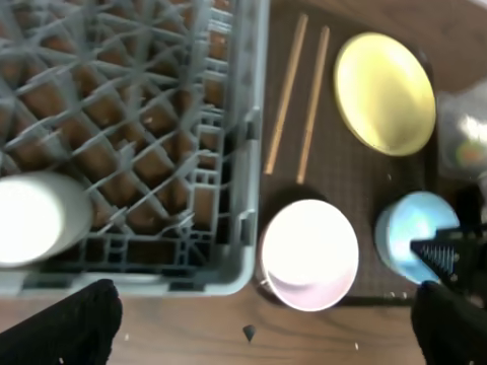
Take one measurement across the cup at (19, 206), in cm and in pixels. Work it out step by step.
Actual span: about 6.0 cm
Edge pixels: (11, 176), (35, 262)
Span in pixels = sqrt((35 - 11)^2 + (262 - 176)^2) = 89 px
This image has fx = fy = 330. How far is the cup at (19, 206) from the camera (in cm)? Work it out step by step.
Distance = focal length * actual span / span in pixels = 330 * 6.0 / 89 = 22.2 cm
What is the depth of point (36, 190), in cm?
22.1
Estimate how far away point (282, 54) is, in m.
0.44
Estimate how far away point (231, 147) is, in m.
0.35
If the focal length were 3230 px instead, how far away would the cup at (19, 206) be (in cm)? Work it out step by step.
Distance = focal length * actual span / span in pixels = 3230 * 6.0 / 89 = 217.8 cm
